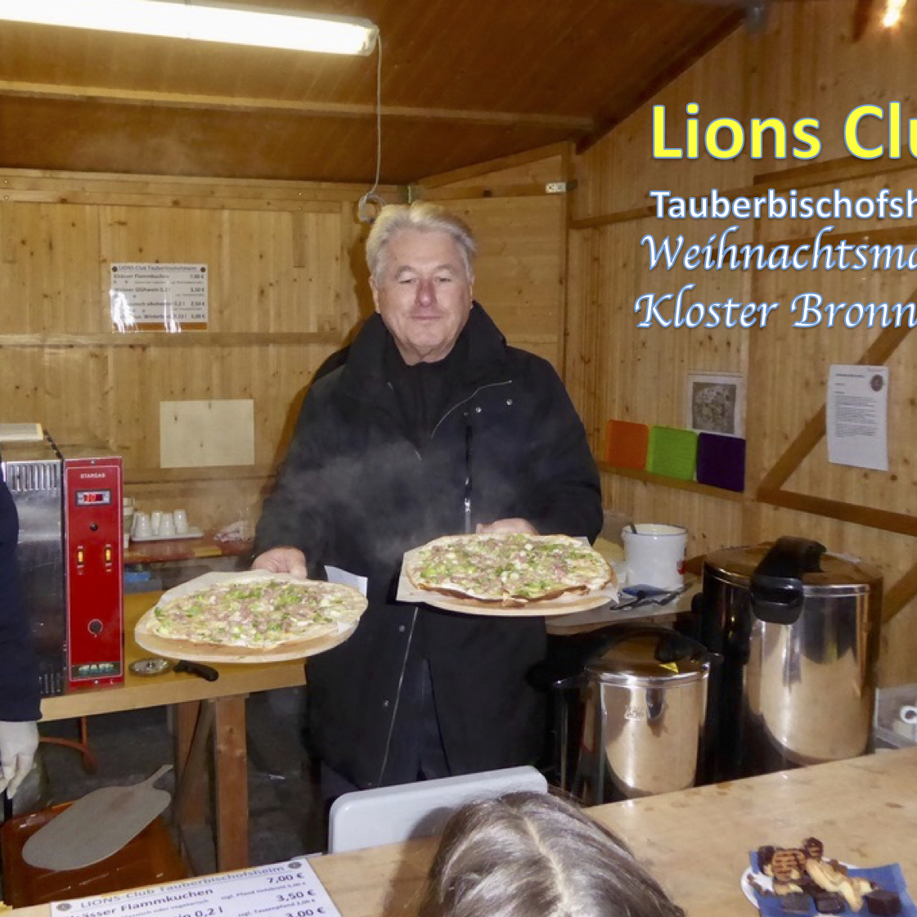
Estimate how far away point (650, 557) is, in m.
3.775
